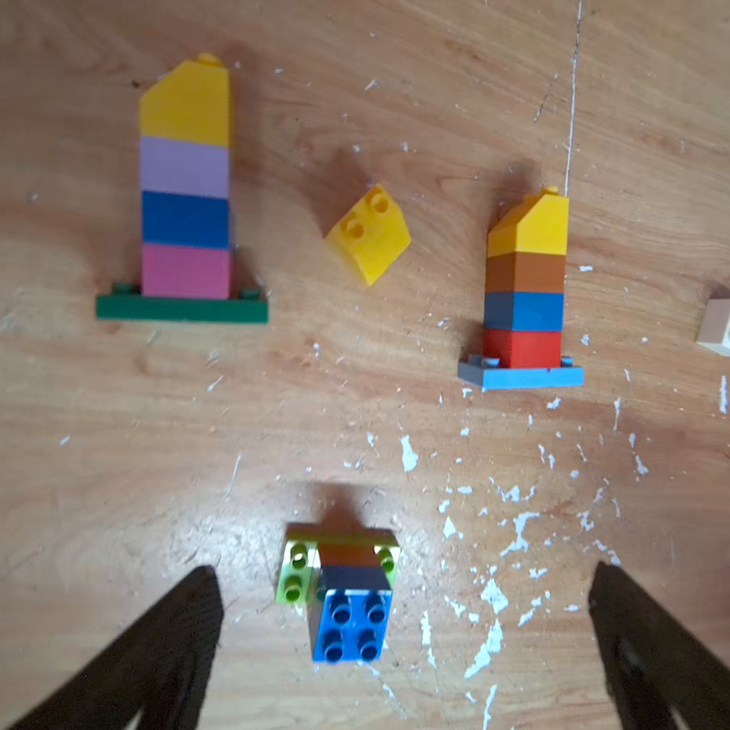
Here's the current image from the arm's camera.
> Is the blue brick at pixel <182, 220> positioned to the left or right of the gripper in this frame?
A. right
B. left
B
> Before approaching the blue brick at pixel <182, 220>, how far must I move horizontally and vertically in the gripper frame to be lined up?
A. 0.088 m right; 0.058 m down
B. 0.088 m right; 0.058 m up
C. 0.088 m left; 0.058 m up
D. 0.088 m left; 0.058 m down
C
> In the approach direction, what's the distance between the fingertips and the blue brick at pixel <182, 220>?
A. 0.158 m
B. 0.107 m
B
